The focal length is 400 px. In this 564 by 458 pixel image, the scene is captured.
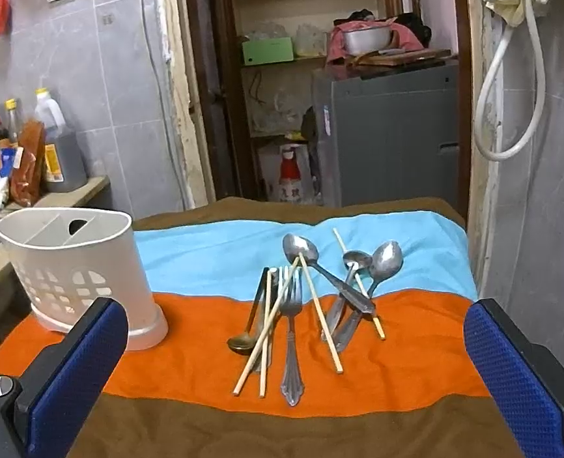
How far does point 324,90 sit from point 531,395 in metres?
1.335

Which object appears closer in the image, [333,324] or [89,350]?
[89,350]

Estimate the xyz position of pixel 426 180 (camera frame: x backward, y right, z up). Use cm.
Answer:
(-132.7, 50.2, 16.3)

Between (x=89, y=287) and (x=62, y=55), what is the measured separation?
2.480 ft

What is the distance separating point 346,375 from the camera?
33.1 centimetres

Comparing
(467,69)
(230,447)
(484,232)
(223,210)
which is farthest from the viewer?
(484,232)

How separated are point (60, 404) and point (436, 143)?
1366 millimetres

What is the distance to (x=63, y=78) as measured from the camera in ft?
2.749

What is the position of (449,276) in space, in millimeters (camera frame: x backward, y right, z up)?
(-437, 193, -59)

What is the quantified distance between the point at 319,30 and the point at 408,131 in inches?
41.73

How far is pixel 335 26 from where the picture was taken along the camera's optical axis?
1.781m

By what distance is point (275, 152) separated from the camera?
86.39 inches

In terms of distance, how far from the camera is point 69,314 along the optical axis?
0.372 metres

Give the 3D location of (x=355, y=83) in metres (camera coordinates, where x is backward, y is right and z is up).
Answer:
(-1.167, 0.227, 0.448)

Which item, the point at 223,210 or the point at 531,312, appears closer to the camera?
the point at 223,210

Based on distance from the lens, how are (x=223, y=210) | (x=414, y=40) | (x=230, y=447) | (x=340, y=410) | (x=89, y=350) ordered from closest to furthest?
(x=89, y=350)
(x=230, y=447)
(x=340, y=410)
(x=223, y=210)
(x=414, y=40)

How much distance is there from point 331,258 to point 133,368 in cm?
26.1

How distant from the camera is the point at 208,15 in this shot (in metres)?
1.405

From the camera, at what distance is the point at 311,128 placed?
1799mm

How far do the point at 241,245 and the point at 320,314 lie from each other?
6.70 inches

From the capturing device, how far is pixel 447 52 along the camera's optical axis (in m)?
1.238

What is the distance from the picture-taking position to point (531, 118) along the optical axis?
2.688 ft

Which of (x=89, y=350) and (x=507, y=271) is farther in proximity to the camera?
(x=507, y=271)
